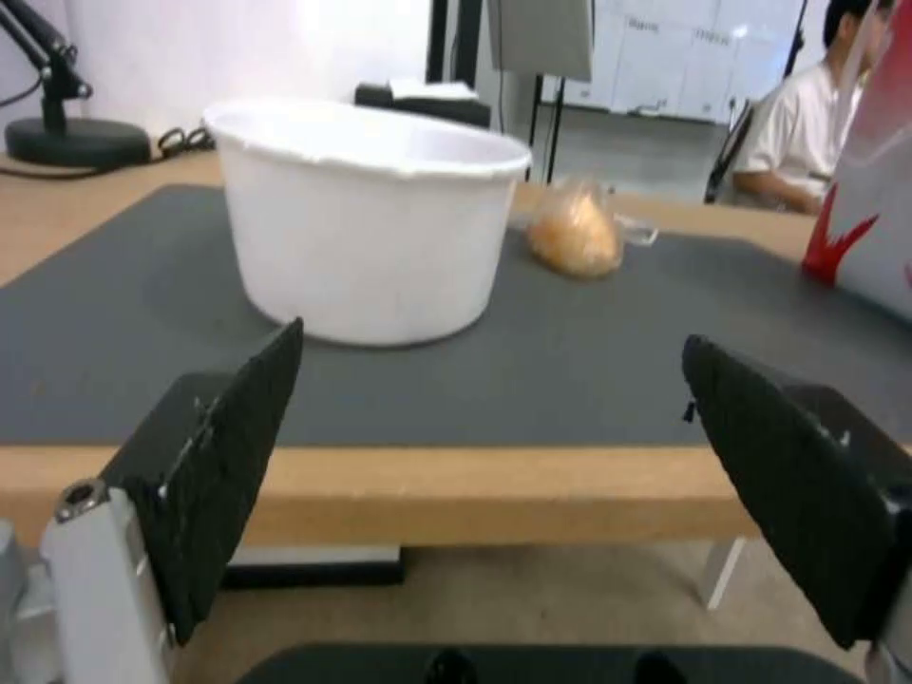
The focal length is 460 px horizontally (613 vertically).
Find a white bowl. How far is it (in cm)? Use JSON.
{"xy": [369, 212], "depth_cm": 25.9}
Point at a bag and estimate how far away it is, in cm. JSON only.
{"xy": [860, 250], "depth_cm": 51.0}
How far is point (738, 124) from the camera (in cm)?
202.2
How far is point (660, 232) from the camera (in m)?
0.668
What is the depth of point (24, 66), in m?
0.667
